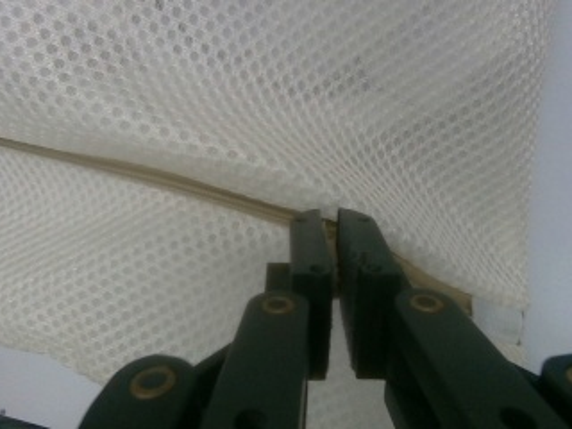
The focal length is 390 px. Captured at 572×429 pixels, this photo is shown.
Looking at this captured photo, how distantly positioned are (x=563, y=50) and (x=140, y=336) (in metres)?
0.195

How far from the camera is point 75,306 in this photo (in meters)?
0.111

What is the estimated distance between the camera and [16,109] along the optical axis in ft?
0.369

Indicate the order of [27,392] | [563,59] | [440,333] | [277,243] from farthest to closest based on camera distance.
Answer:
1. [27,392]
2. [563,59]
3. [277,243]
4. [440,333]

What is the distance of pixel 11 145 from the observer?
13.3 cm

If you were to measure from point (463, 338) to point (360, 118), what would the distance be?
0.067 metres

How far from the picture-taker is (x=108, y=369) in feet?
0.348

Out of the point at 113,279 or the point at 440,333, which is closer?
the point at 440,333

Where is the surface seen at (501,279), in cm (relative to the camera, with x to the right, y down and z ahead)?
(6.5, 2.0, 11.5)

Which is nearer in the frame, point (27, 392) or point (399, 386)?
point (399, 386)

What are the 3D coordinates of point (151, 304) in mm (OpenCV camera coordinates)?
(-37, 25, 107)

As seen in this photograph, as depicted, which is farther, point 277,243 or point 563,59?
point 563,59

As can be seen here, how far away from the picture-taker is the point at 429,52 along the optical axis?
0.098 metres

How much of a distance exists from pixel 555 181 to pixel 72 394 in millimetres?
257

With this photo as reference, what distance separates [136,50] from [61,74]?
21 millimetres

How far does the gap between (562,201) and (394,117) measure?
0.106 meters

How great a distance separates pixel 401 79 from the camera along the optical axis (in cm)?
10.3

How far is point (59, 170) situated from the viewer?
12.9 cm

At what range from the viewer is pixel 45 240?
0.416 feet

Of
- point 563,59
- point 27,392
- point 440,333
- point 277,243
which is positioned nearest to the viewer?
point 440,333

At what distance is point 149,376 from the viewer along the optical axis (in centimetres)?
5.6

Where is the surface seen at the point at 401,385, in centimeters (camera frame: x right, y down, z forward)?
(2.0, 3.0, 6.7)

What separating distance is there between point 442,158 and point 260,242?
0.191 feet
